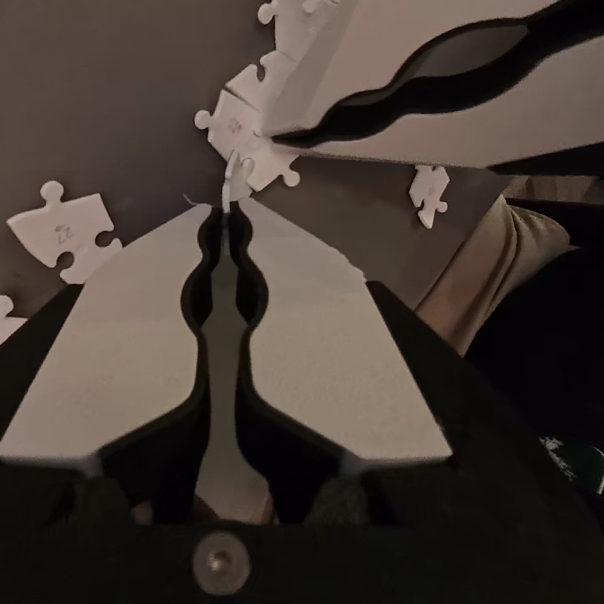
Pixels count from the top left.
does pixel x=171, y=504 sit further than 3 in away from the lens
yes

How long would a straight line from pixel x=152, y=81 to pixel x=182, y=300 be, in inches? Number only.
2.9

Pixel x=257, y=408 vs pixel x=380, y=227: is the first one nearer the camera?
yes

